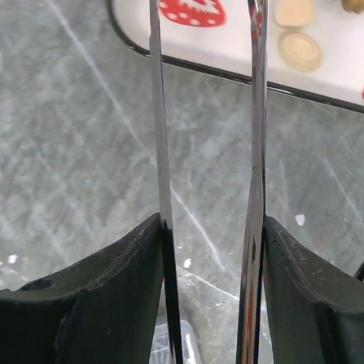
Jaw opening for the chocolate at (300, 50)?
Around 28 millimeters.
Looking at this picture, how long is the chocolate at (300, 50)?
Around 42 millimeters.
